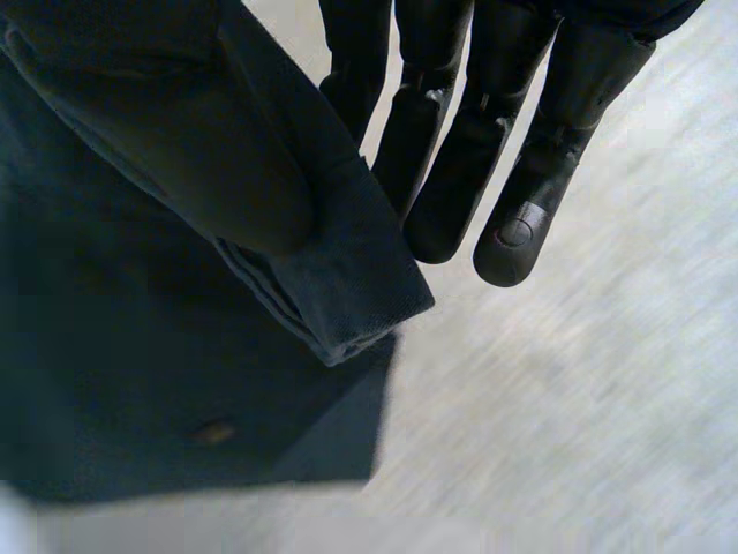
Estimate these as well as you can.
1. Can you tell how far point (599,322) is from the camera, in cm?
Depth: 55 centimetres.
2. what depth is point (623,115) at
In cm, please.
Roughly 62 centimetres from the viewpoint.
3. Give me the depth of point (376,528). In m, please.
The camera is 0.49 metres from point (376,528).
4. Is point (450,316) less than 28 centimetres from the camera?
no
